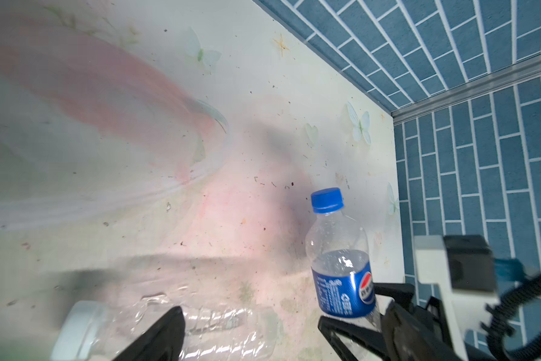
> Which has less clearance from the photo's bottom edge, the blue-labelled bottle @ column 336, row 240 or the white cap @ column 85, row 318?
the white cap
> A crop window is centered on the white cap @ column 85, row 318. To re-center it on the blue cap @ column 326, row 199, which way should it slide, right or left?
right
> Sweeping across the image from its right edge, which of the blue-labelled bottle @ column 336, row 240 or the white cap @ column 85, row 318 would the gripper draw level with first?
the blue-labelled bottle
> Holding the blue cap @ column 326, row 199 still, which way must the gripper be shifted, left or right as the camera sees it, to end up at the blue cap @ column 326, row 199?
right
